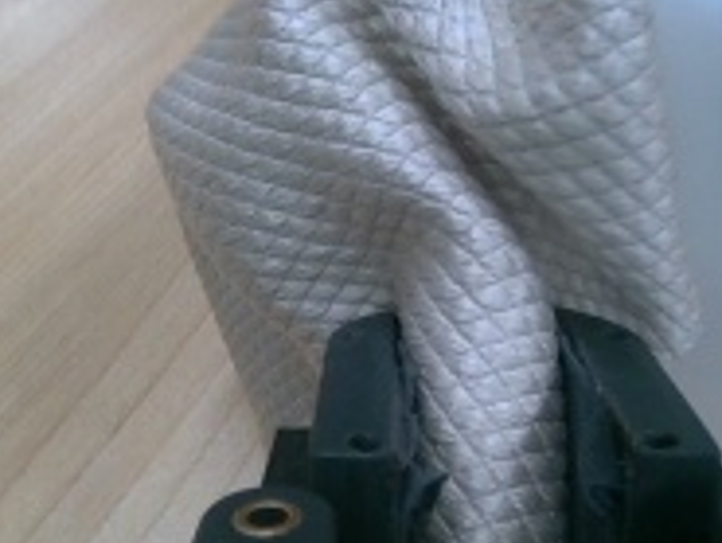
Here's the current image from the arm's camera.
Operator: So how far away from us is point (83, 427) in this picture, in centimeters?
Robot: 18.1 cm
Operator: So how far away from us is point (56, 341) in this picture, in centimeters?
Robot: 19.2 cm
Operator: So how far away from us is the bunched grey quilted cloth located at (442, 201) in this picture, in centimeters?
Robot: 8.5 cm
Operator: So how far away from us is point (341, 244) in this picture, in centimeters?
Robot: 9.3 cm
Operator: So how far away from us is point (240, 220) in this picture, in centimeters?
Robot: 9.9 cm
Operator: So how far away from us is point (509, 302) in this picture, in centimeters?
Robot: 8.4 cm
